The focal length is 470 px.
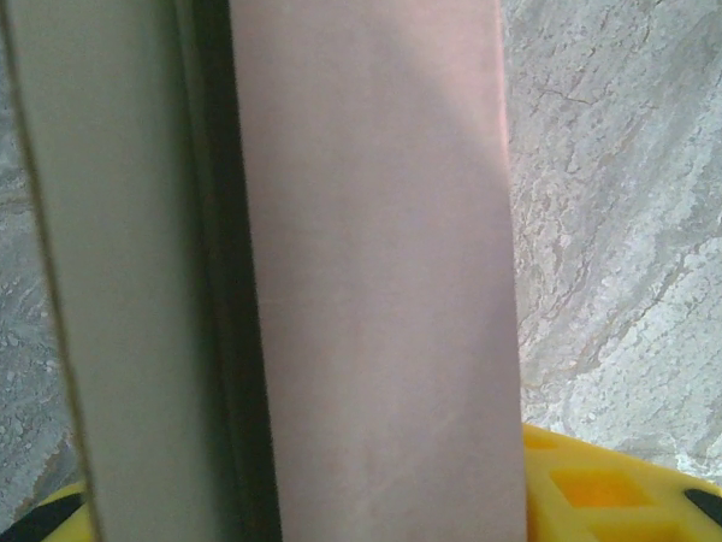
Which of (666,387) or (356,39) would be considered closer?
(356,39)

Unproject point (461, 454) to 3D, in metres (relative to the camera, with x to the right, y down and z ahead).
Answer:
(0.012, 0.023, 0.058)

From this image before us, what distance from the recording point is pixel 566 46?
0.175m

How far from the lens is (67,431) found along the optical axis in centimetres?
20.6

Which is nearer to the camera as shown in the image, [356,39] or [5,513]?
[356,39]

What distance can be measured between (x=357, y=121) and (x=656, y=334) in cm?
18.0

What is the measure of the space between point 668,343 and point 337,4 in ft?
0.626

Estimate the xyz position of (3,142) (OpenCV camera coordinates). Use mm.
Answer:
(-146, -52, 194)

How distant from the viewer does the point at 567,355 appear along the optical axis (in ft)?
0.615

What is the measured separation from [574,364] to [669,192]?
77 mm

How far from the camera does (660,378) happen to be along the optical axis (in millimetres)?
186

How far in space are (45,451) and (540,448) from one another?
0.217 m

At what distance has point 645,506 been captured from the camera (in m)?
0.059

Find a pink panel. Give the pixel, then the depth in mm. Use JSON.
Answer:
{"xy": [383, 281], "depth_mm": 56}

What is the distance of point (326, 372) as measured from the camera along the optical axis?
57 millimetres

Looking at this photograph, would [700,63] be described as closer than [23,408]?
Yes

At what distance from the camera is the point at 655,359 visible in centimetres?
18.5

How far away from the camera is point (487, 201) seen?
5.6cm
